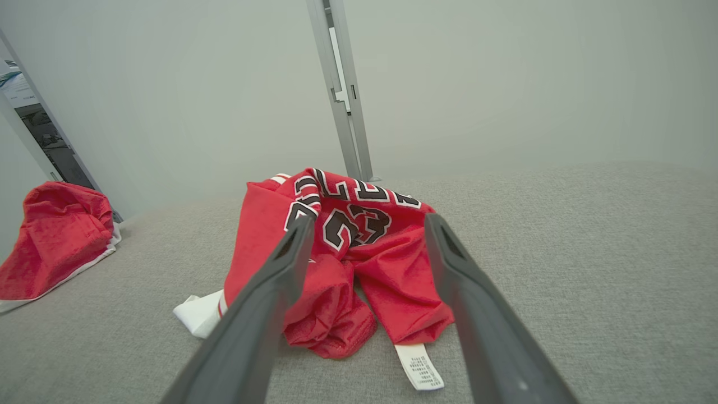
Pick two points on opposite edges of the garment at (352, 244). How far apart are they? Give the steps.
True size ≈ 14.1 cm
Opposite edges: (325, 356), (367, 183)
Size in the image = √((367 - 325)² + (356 - 183)²) = 178 px
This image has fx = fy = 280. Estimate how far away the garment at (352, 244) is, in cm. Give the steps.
Distance = focal length × true size / size in the image = 280 × 14.1 / 178 = 22.2 cm
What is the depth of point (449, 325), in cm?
20.5
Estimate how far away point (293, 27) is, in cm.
66.4
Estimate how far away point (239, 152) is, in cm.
85.0
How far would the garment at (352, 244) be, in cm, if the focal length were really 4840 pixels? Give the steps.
Distance = focal length × true size / size in the image = 4840 × 14.1 / 178 = 383.4 cm
